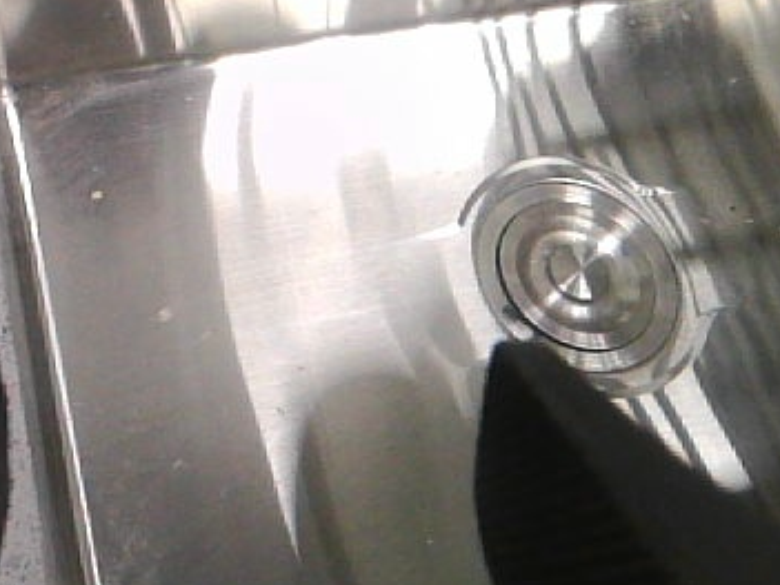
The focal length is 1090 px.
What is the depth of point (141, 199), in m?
0.567
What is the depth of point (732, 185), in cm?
62.3
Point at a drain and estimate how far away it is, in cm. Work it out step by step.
Position in the image: (587, 268)
Edges: (473, 195), (705, 331)
Size in the image = √((705 - 473)² + (331 - 195)²) = 269 px
Actual size ≈ 13.8 cm
Depth = focal length · actual size / size in the image = 1090 · 13.8 / 269 = 55.9 cm
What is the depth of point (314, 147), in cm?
59.9
